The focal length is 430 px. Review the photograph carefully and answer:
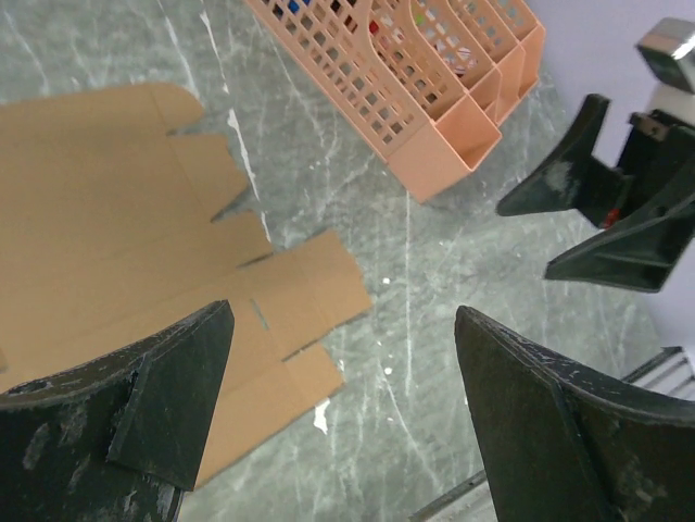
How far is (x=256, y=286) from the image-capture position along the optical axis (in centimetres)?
39.1

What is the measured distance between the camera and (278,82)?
46.6 cm

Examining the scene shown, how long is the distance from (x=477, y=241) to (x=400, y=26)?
0.270 metres

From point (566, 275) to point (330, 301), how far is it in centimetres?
21.1

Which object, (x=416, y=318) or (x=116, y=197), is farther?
(x=416, y=318)

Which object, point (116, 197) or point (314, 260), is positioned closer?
point (116, 197)

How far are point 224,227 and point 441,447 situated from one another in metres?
0.309

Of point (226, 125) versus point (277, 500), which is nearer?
point (277, 500)

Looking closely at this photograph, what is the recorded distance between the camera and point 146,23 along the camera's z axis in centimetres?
41.2

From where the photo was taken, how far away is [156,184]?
374 millimetres

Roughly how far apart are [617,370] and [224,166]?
0.599 meters

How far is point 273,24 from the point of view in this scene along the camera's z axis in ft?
1.553

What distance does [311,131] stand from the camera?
1.539 ft

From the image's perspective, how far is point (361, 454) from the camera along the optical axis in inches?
15.50

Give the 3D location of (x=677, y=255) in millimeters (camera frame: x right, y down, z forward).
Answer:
(224, -6, 284)

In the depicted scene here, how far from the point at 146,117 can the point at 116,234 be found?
0.379 feet

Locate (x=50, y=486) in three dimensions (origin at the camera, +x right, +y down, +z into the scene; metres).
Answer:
(-0.046, 0.035, 0.065)

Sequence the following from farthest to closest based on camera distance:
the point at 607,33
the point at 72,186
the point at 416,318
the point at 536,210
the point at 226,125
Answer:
the point at 607,33 > the point at 416,318 > the point at 226,125 > the point at 536,210 > the point at 72,186

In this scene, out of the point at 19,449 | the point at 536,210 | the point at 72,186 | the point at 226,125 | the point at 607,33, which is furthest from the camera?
the point at 607,33

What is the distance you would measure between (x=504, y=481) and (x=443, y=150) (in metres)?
0.382

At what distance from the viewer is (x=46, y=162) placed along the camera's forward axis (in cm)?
33.7

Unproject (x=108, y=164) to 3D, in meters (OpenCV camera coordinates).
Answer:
(-0.203, -0.084, 0.360)

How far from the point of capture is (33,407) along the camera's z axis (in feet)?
0.199
